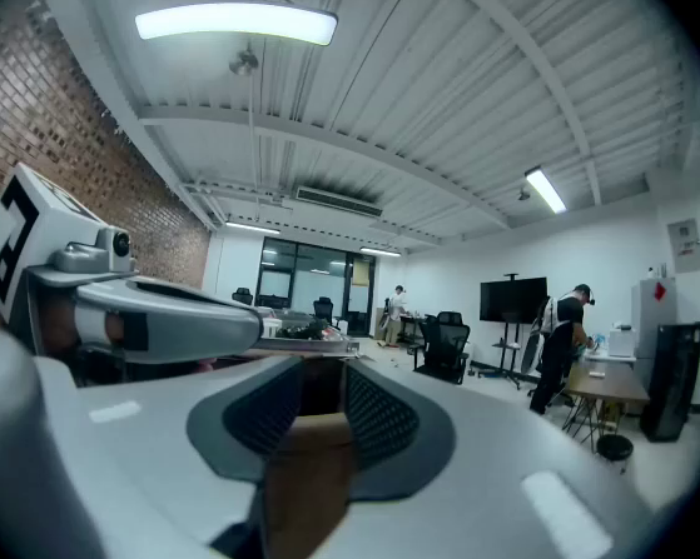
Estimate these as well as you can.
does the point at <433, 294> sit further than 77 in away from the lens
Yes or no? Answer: Yes.
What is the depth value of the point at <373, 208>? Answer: Around 3.127 m.
